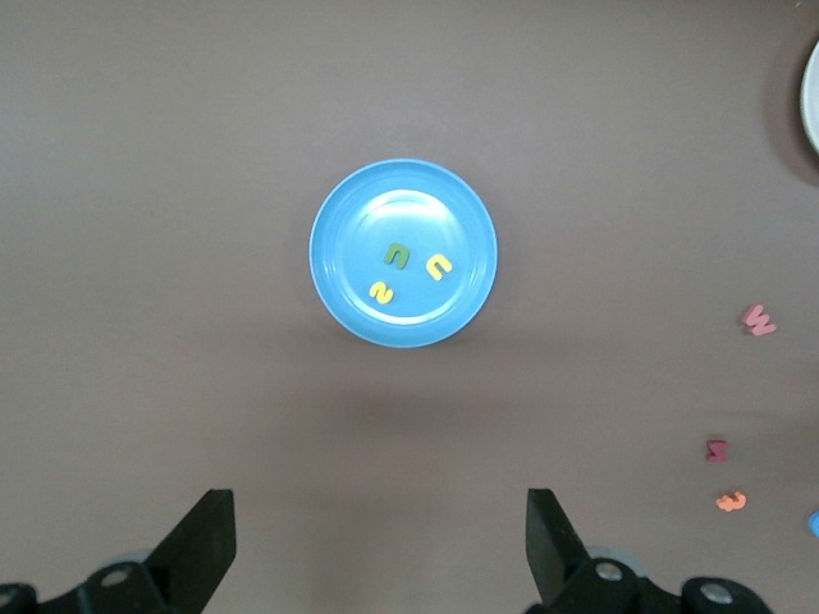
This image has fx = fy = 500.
9 cm of clearance, enough for the blue plate @ [402, 239]?
[a] Yes
[b] No
b
